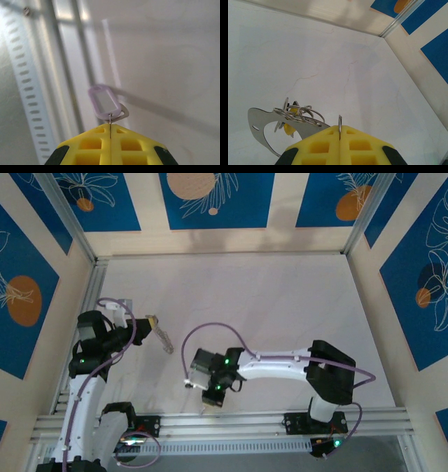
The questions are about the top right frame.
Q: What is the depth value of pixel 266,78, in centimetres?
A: 33.1 centimetres or so.
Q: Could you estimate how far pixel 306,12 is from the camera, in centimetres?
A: Pixel 306,12 sits about 57.8 centimetres away.
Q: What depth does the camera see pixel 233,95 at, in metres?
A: 0.273 metres, roughly.
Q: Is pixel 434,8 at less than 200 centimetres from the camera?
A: Yes.
